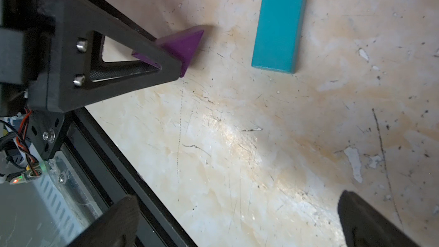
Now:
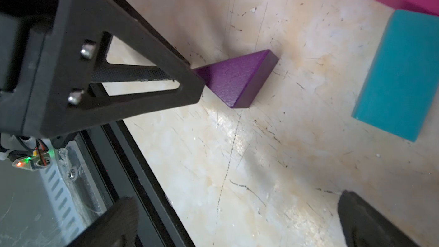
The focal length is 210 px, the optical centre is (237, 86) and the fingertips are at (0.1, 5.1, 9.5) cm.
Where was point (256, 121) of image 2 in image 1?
[194, 91]
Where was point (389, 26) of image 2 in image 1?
out of view
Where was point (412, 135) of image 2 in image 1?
[287, 67]
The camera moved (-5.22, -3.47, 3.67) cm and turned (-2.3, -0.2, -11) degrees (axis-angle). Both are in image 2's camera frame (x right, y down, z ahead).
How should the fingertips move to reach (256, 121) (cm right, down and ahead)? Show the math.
Same point in image 1: (194, 91)
Lens distortion: small
Corrected for the turn = (194, 91) rotated by (2.3, 0.2, 11) degrees = (195, 74)
Parallax in x = 195 - 256 = -61 px
Pixels from centre = 195 - 237 = -42 px
Depth = (focal length * move right - pixels from centre * move ahead) / parallax = (210 * (-5.22) - (-42) * 3.67) / (-61) = (-1096.2 - (-154.14)) / (-61) = -942.06 / (-61) = 15.4 cm
Right of the camera: about 1.4 cm
Down from the camera: about 2.4 cm
From the fingertips = (right, down, depth) - fingertips = (1.4, 2.4, 15.4) - (0.1, 5.1, 9.5) = (1.3, -2.7, 5.9) cm
Between the fingers? no
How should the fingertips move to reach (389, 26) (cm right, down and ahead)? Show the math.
Same point in image 1: out of view, so can't triangulate
Depth by eye: about 11.6 cm
Right of the camera: about 8.5 cm
Down from the camera: about -3.1 cm
From the fingertips = (right, down, depth) - fingertips = (8.5, -3.1, 11.6) - (0.1, 5.1, 9.5) = (8.4, -8.2, 2.1) cm
Between the fingers? no
